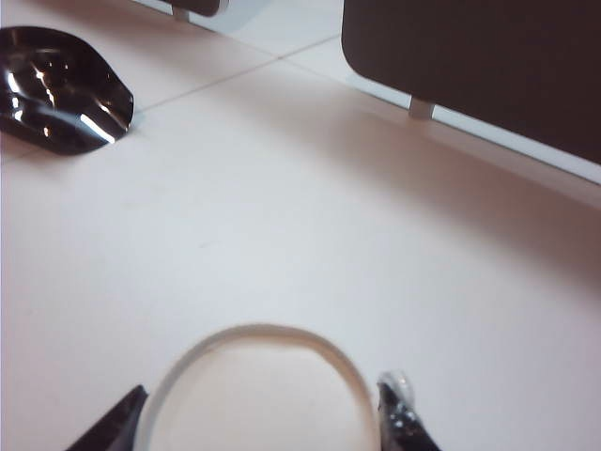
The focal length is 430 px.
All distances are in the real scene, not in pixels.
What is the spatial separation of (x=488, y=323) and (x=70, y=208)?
29.4 cm

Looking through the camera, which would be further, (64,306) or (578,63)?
(578,63)

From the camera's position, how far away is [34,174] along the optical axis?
343mm

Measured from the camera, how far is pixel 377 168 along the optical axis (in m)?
0.366

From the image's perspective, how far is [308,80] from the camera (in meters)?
0.494

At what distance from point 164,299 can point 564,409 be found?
222 millimetres

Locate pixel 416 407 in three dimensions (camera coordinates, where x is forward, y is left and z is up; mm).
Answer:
(211, -54, -90)

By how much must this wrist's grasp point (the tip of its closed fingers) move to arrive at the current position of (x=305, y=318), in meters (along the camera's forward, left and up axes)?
(0.151, -0.009, -0.018)

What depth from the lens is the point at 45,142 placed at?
36.5 centimetres

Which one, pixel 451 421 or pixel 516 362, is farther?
pixel 516 362

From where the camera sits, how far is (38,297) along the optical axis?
253mm

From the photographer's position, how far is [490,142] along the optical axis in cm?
40.3

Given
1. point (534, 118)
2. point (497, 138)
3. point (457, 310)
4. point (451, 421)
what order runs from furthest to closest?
point (497, 138) > point (534, 118) > point (457, 310) > point (451, 421)

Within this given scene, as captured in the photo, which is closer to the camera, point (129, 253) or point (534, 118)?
point (129, 253)

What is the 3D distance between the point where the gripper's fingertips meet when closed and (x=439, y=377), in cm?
15.5

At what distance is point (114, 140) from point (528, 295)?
0.349 meters

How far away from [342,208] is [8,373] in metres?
0.226

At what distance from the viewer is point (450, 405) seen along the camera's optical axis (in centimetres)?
21.2

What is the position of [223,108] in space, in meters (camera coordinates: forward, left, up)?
(0.438, 0.084, 0.118)

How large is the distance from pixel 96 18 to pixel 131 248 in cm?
50.9

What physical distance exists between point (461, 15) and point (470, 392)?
28.6cm

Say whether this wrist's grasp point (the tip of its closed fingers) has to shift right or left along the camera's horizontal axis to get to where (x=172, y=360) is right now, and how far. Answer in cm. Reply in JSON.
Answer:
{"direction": "left", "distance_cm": 6.1}

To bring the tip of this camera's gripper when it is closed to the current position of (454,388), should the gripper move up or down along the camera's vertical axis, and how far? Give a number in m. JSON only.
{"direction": "down", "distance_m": 0.047}

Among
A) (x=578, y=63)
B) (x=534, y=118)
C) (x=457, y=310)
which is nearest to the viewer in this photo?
(x=457, y=310)

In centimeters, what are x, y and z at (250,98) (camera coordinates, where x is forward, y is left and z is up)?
(45.6, 5.9, 13.4)

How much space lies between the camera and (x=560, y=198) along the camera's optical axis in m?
0.341

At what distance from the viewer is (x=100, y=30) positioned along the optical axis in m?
0.594
